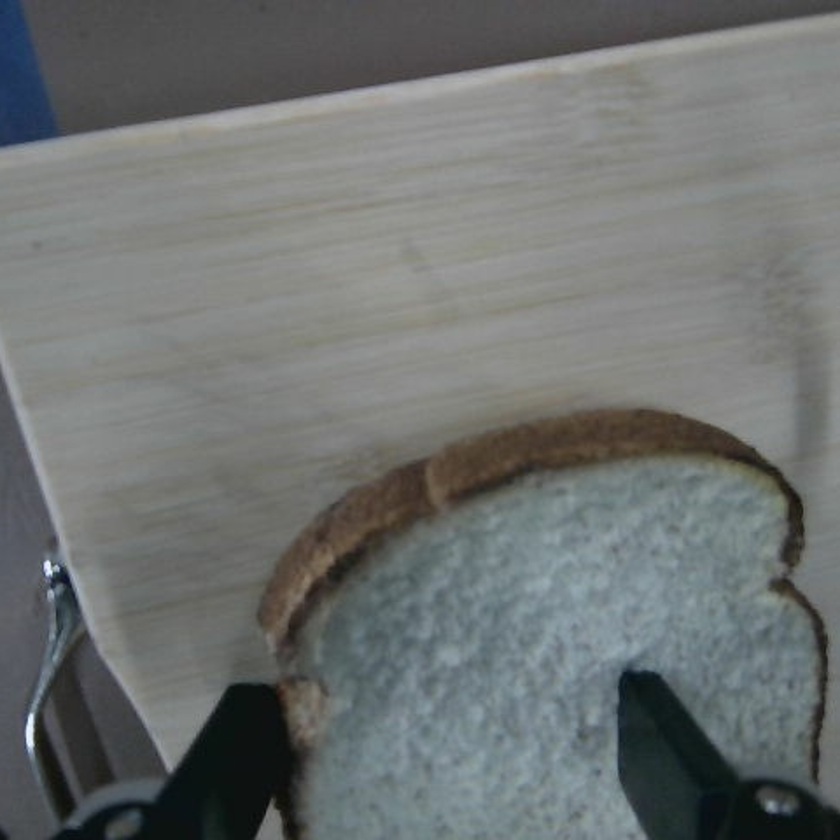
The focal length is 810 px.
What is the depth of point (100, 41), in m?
0.113
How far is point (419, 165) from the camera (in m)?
0.117
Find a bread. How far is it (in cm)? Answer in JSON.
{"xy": [457, 616], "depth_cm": 12.6}
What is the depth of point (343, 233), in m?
0.118
